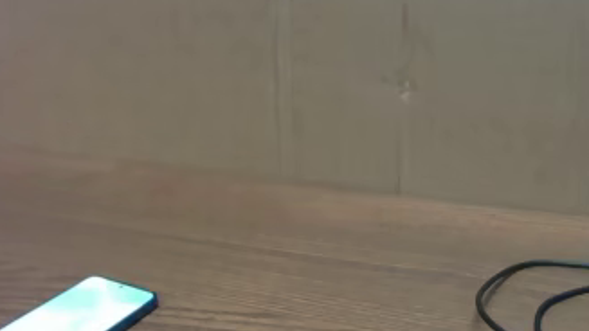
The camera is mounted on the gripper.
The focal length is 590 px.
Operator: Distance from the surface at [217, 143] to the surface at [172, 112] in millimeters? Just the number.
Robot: 68
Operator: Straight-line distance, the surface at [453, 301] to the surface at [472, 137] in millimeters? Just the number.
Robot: 216
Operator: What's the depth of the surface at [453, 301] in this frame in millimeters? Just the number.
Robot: 444
